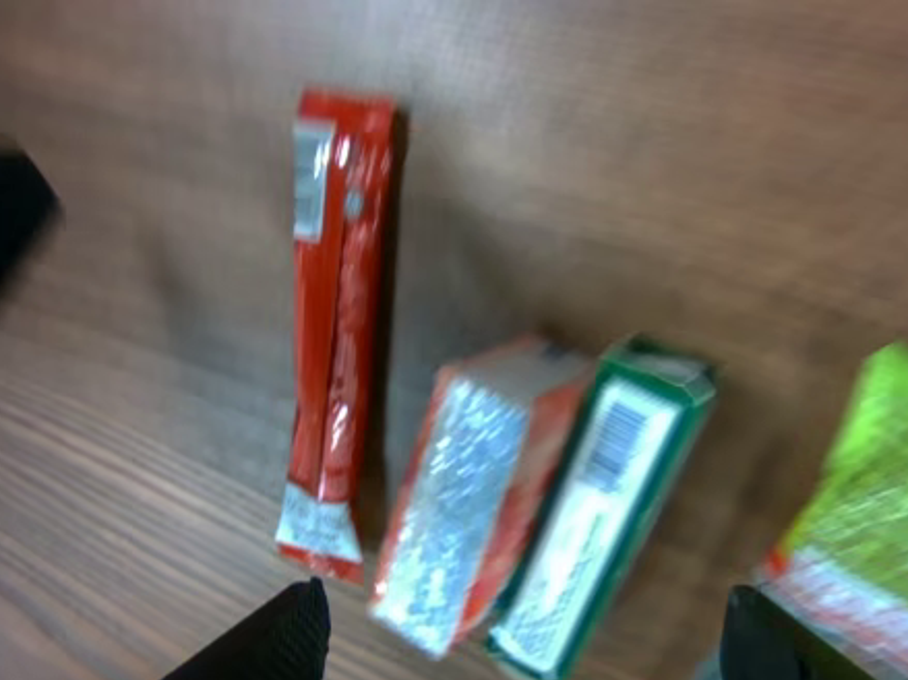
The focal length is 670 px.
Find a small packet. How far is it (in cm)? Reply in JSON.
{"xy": [509, 393], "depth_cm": 14.5}
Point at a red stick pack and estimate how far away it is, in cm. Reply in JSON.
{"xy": [344, 125], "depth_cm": 19.1}
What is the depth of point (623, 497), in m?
0.155
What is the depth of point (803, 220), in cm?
16.0
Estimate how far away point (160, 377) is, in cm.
24.7
